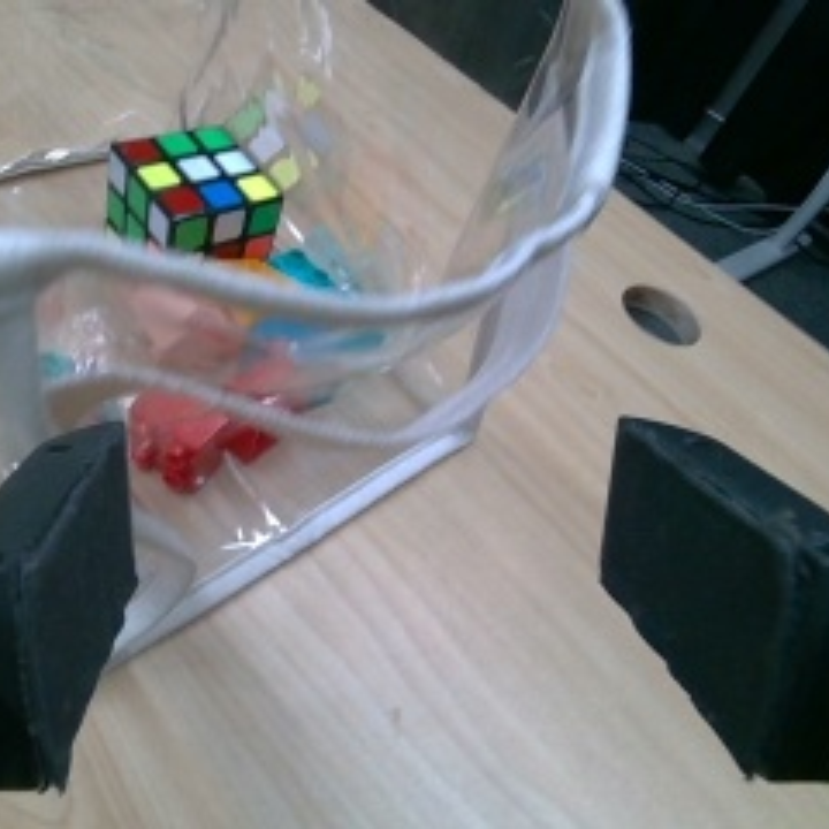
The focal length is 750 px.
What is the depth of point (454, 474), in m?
0.325
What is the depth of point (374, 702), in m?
0.256
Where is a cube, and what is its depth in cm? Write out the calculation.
Location: (191, 198)
Edge pixels: (108, 193), (281, 193)
Apparent size = 281 − 108 = 173 px
Physical size ≈ 7.5 cm
Distance from the camera = focal length × physical size / apparent size = 750 × 7.5 / 173 = 32.5 cm
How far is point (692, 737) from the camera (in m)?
0.275
